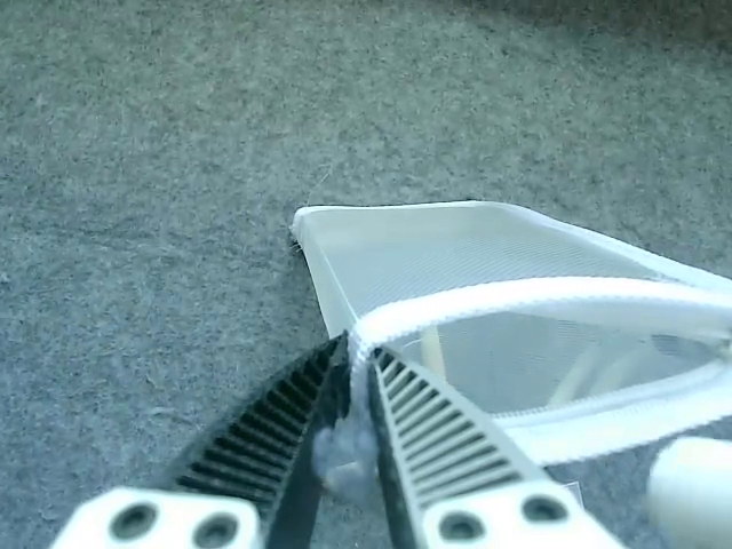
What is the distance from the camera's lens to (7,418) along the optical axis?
0.288m

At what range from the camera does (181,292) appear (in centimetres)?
31.3

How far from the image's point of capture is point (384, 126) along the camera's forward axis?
35.8cm

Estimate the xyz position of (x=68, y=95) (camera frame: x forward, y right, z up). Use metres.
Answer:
(0.341, -0.197, 0.120)

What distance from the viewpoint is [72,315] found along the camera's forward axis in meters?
0.305

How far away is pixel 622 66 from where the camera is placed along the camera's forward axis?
39.1 centimetres

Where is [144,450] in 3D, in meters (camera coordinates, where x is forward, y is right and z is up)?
(0.286, -0.123, -0.095)

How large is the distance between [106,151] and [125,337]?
0.403 feet

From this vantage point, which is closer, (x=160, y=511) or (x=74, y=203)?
(x=160, y=511)

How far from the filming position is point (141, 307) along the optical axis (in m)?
0.310

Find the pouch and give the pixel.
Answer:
[492,285]

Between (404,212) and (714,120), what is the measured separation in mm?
254

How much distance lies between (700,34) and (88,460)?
0.525 metres

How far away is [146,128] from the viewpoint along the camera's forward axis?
34.1cm

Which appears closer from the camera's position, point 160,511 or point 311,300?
point 160,511

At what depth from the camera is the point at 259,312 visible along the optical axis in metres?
0.312

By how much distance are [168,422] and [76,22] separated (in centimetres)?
27.9
